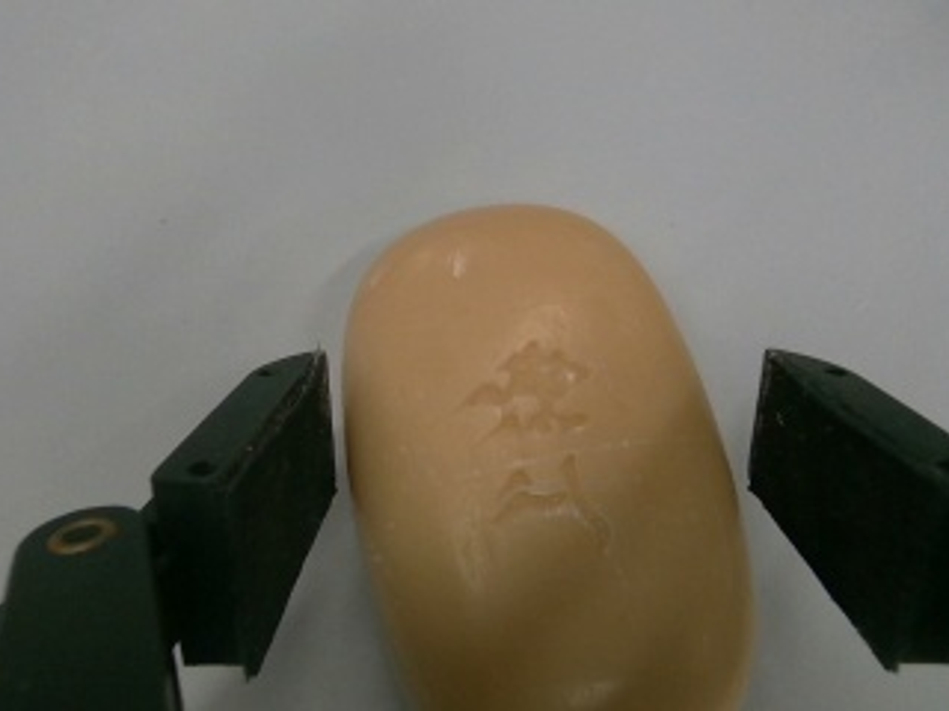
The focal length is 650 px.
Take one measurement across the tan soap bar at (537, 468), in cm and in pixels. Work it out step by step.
Real size ≈ 4.8 cm
Edge pixels: (356, 499), (719, 439)
Apparent size = √((719 − 356)² + (499 − 439)²) = 368 px
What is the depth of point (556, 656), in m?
0.07
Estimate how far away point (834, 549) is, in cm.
7.7
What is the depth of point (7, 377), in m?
0.12
